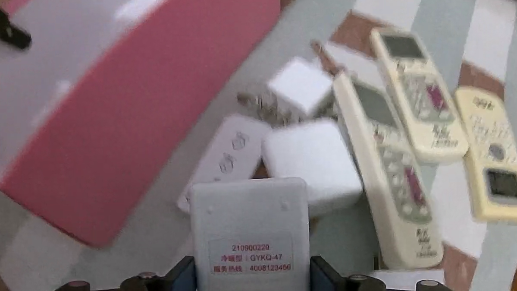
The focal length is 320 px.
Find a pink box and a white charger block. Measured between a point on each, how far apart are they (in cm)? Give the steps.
Pink box: pixel (146, 19), depth: about 15.2 cm
White charger block: pixel (311, 151), depth: about 19.9 cm
Gap in the image plane: about 11.8 cm
Depth gap = 19.9 - 15.2 = 4.7 cm
Straight-line distance = sqrt(gap in the image plane^2 + depth gap^2) = sqrt(11.8^2 + 4.7^2) = 12.7 cm
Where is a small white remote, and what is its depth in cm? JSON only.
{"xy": [409, 237], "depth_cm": 16.9}
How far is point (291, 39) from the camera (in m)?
0.284
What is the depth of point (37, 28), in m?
0.250
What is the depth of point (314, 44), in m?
0.279
